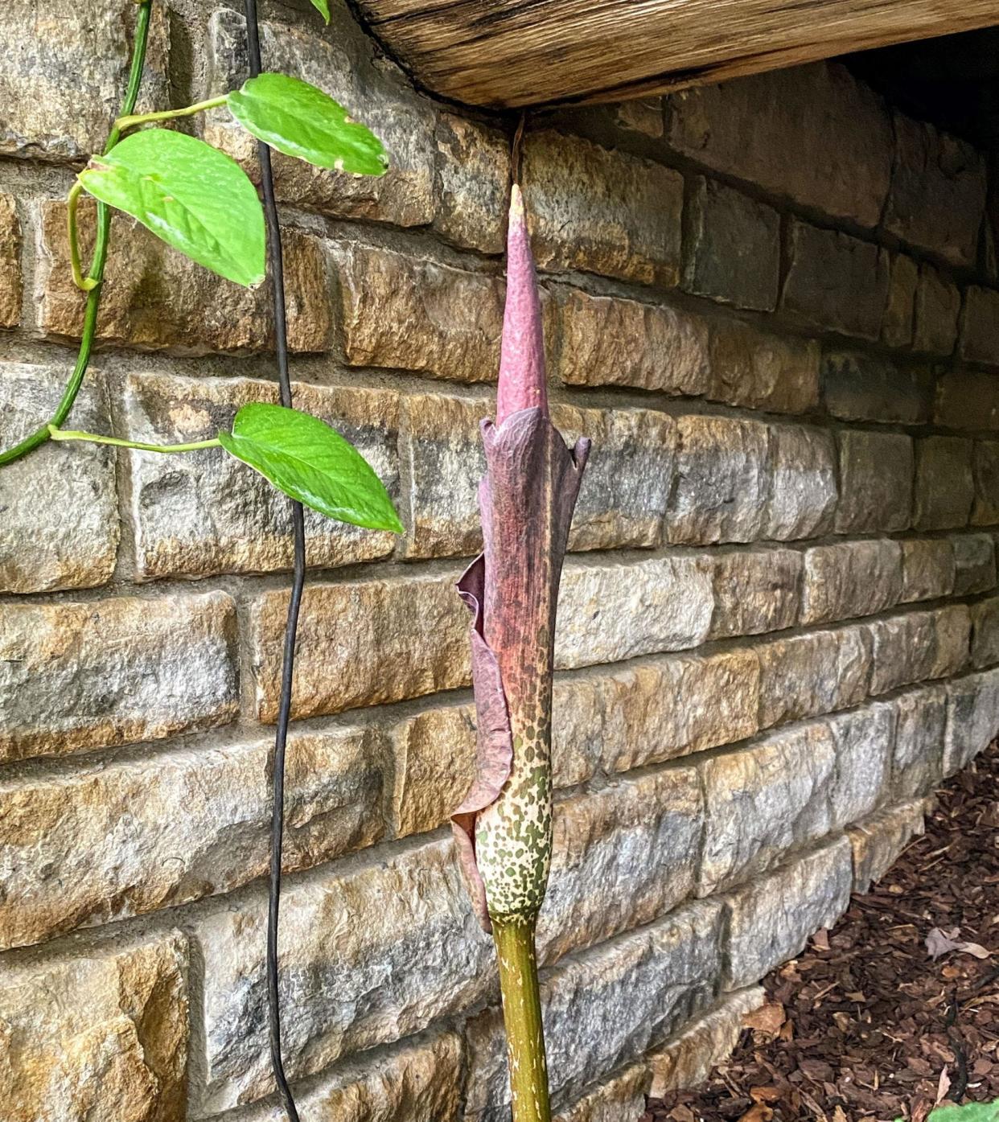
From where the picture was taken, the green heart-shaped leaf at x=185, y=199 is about 1.0m away.
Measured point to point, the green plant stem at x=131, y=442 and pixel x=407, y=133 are 0.4m apart.
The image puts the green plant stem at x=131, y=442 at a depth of 1.1m.
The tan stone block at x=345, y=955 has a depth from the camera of 1.4m.
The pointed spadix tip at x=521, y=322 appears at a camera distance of 1.0m.
